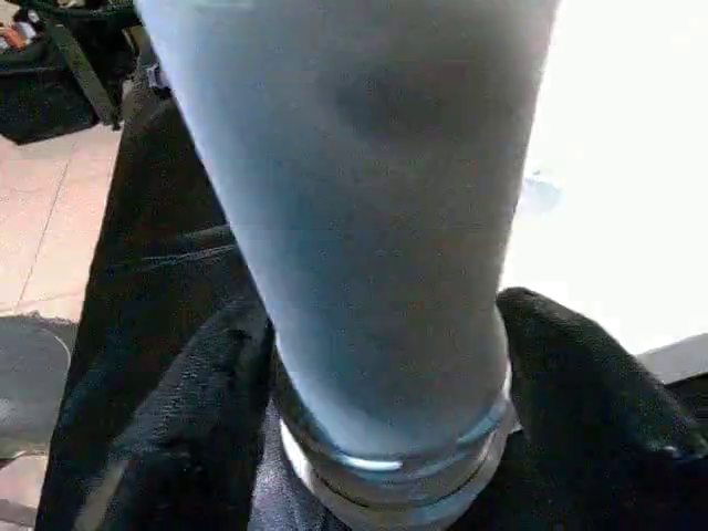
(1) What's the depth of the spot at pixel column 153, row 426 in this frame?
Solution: 2.4 inches.
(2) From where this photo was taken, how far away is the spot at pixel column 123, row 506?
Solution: 2.1 inches.
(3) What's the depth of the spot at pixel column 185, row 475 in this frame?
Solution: 2.3 inches.
